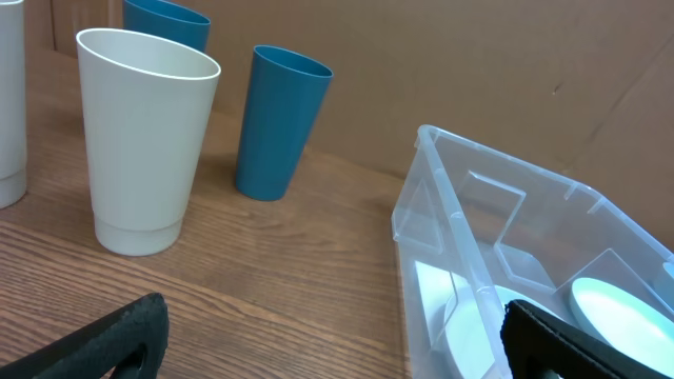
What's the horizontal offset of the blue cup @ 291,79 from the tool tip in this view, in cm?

With respect to the gripper tips, the lateral displacement of the blue cup @ 291,79 is 4.7 cm left.

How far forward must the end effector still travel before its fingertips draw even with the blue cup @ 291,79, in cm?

Along the gripper's pointing direction, the blue cup @ 291,79 lies ahead of the fingertips by 28.0 cm.

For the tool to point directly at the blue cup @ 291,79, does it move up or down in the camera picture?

For the fingers to point right at the blue cup @ 291,79, the wrist-cam view says move up.

